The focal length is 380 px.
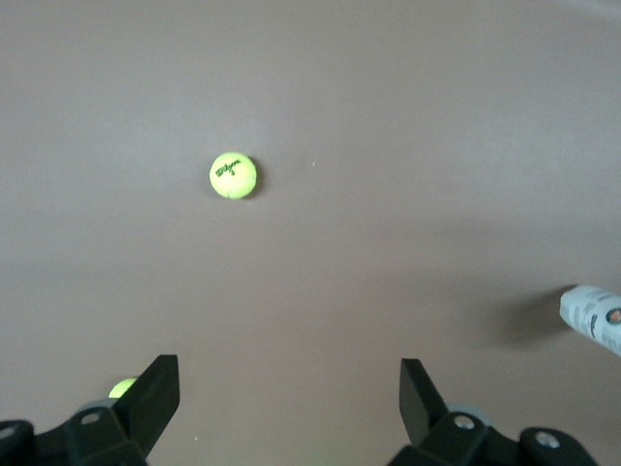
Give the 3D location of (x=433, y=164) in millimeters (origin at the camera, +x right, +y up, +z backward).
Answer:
(188, 114, -589)

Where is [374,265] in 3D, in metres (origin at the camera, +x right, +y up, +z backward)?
(0.099, -0.046, -0.617)

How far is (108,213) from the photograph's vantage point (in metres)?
0.625

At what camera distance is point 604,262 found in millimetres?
598

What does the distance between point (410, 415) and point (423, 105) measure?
53.2cm

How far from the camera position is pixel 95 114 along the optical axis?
60.2 cm

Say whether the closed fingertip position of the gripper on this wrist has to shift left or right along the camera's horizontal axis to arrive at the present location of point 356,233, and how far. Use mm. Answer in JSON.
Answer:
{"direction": "right", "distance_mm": 80}

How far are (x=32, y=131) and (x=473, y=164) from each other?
0.713 metres

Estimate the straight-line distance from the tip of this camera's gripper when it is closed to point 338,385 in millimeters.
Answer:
526

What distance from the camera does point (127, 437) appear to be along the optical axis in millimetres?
109

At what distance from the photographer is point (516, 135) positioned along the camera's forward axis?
1.892 ft

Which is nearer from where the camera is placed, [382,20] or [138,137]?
[382,20]

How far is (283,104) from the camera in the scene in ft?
1.923

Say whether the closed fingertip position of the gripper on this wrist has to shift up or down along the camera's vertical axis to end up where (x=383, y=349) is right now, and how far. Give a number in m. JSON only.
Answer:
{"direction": "down", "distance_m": 0.129}

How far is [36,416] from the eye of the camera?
686 millimetres

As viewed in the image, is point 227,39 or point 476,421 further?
point 227,39

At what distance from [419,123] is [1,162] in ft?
2.251

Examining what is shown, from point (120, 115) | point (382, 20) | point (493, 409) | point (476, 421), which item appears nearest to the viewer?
point (476, 421)

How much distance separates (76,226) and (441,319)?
634 mm

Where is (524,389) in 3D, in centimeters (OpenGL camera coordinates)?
(35.9, -26.0, -63.5)

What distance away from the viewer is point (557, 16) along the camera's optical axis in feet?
1.803

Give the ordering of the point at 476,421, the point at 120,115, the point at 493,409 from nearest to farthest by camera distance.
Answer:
the point at 476,421 < the point at 120,115 < the point at 493,409

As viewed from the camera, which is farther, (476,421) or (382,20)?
(382,20)

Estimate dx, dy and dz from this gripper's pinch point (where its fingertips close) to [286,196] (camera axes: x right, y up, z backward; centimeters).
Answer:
(-3.3, 12.8, -44.3)

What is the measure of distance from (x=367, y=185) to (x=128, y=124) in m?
0.396

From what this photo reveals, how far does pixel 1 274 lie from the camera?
64.9 cm

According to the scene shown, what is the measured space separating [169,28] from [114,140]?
196 millimetres
